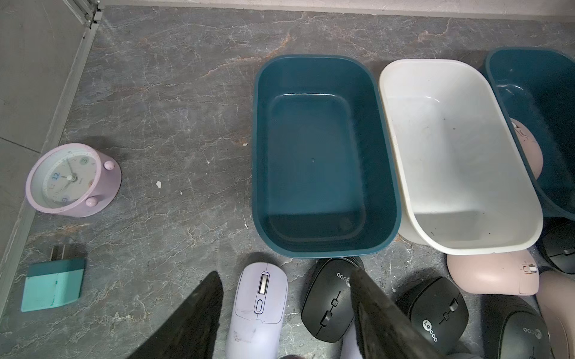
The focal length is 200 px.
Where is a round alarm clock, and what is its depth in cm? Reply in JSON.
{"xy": [75, 178], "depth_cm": 25.2}
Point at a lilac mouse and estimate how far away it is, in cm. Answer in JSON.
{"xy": [260, 301], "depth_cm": 21.6}
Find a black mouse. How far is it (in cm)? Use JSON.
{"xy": [432, 304], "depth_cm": 23.1}
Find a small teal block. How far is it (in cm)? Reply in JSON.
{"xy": [52, 284], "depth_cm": 21.7}
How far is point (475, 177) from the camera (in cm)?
29.2
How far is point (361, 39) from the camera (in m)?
0.383
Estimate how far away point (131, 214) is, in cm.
26.8
